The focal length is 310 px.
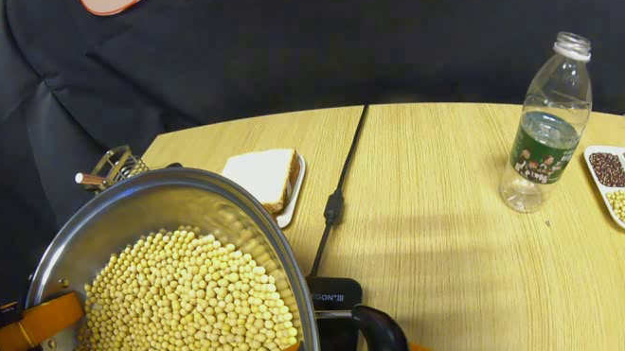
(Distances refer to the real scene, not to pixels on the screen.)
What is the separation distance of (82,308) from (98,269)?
42 mm

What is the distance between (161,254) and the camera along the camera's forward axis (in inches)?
8.11

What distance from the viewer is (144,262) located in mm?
203

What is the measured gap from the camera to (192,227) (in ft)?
0.688

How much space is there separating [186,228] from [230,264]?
51mm

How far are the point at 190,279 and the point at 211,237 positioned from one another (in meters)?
0.036

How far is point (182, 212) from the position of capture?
0.671ft

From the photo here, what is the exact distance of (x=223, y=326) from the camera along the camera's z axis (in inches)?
6.20

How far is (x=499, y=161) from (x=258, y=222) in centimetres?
28.0

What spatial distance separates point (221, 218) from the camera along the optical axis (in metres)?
0.192

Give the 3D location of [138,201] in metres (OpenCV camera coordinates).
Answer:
(-0.126, 0.014, 0.200)

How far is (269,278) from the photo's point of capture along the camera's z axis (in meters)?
0.174

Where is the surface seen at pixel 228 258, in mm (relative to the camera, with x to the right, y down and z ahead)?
(-55, 59, 191)

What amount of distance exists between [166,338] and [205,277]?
5.4 centimetres

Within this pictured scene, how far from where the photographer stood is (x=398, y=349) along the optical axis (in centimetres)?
9.8

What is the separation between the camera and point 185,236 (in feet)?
0.692

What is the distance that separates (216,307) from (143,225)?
0.098m

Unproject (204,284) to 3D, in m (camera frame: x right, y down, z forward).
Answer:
(-0.071, 0.076, 0.181)
